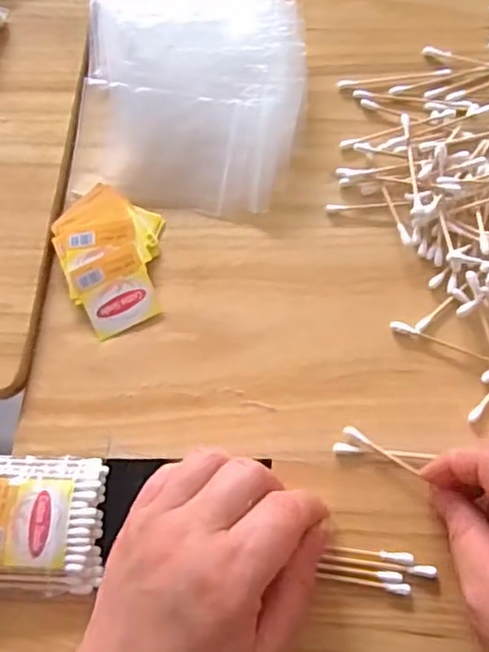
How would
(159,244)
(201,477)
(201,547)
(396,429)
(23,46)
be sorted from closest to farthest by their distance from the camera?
(201,547) < (201,477) < (396,429) < (159,244) < (23,46)

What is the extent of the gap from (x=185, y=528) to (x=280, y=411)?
0.305ft

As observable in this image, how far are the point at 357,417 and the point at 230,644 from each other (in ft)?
0.414

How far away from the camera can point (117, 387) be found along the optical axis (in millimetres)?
345

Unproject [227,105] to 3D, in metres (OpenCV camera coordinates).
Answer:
(-0.010, -0.129, 0.368)

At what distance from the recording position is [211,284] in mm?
359

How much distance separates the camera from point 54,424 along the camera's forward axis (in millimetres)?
339

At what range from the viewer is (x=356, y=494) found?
323mm

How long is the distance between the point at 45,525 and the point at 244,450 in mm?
101

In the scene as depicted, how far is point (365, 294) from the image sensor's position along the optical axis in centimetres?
35.5

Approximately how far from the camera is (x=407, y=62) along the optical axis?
0.404m

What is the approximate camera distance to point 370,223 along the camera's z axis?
0.370 m

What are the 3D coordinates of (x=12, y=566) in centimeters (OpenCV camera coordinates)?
(-10.7, 11.1, 30.7)

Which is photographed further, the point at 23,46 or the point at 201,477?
the point at 23,46

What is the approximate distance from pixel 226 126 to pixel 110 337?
0.454ft

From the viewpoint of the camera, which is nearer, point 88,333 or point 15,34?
point 88,333

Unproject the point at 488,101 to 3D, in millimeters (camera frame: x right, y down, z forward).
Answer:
(150, -138, 384)

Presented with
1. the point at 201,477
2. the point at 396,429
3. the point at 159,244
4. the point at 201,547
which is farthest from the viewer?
the point at 159,244

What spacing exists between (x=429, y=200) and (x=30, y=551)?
10.73 inches

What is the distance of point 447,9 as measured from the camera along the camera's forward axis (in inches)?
16.29

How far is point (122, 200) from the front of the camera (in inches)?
14.59

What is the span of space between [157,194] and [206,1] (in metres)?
0.135

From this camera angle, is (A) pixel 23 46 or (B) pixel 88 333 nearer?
(B) pixel 88 333
